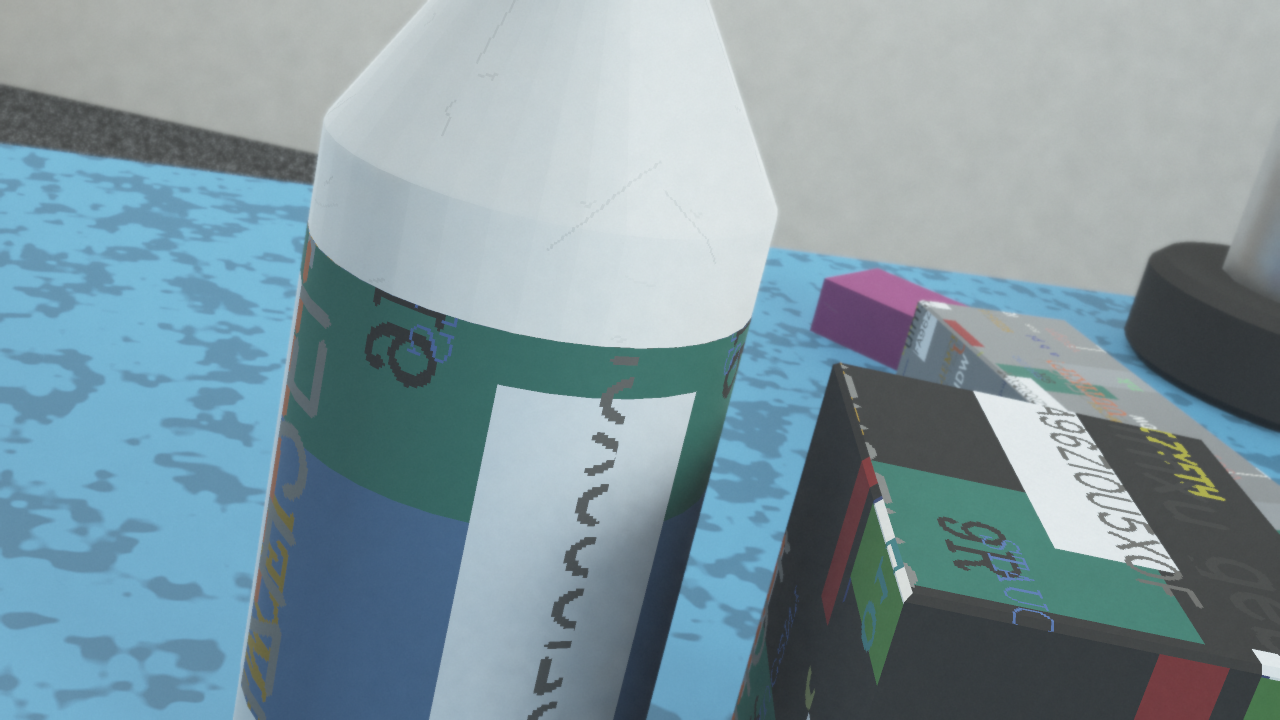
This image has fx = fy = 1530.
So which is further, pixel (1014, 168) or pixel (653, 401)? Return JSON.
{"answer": "pixel (1014, 168)"}
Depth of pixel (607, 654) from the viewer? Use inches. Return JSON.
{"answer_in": 8.0}
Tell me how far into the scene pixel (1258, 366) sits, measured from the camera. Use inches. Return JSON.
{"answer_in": 19.1}
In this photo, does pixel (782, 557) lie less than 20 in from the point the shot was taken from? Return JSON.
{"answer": true}
